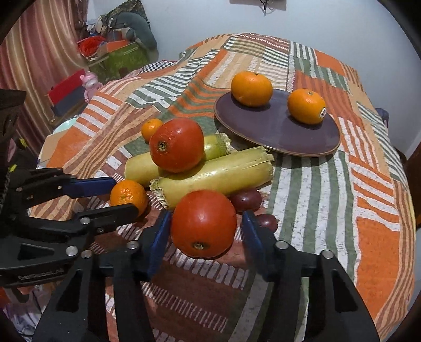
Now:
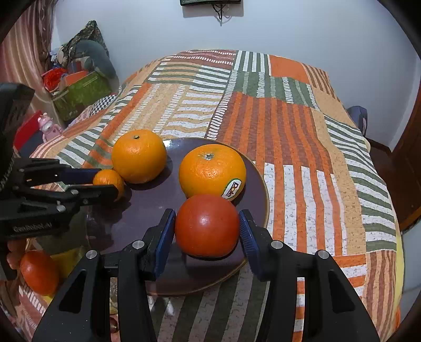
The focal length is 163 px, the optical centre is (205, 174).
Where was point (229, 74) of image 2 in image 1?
[288, 57]
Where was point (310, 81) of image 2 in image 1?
[345, 75]
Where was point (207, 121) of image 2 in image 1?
[283, 83]
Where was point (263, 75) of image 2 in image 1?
[313, 63]
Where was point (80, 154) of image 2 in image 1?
[169, 89]
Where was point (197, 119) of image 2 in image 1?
[275, 80]
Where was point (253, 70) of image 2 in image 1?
[304, 58]
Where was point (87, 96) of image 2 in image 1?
[127, 64]
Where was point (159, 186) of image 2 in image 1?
[267, 109]
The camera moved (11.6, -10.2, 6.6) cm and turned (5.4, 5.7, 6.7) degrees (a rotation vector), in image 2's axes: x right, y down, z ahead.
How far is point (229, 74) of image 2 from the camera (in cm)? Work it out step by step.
In image 1: (288, 57)
Lens distortion: too large to triangulate
Estimated depth ≈ 35.0 cm
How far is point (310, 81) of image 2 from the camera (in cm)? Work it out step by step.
In image 1: (345, 75)
Lens distortion: too large to triangulate
Estimated depth ≈ 33.1 cm
